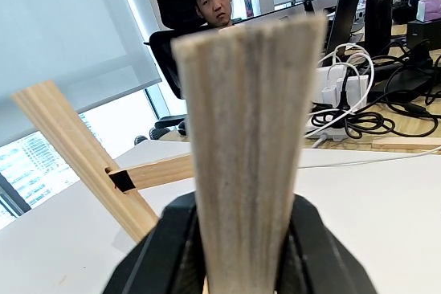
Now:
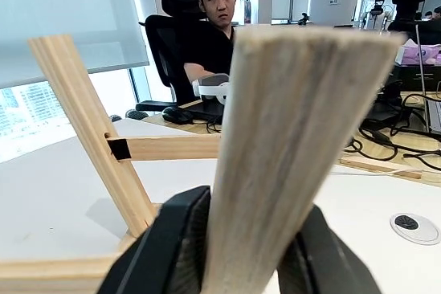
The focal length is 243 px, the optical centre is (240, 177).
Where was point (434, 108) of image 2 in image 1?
out of view
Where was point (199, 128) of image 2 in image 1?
hidden
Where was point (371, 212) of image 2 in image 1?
[418, 202]
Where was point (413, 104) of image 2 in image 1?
out of view
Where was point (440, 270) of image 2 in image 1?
out of view
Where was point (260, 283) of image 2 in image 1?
on the gripper
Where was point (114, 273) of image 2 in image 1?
on the gripper
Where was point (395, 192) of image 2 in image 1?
out of view
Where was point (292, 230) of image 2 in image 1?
on the gripper
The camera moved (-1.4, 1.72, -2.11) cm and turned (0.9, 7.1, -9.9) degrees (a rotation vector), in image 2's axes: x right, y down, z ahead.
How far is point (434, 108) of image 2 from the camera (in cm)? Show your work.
In image 1: out of view, so can't triangulate
Estimated depth: about 60.3 cm
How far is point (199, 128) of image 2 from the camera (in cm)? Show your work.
In image 1: hidden, so can't triangulate
Estimated depth: about 69.5 cm
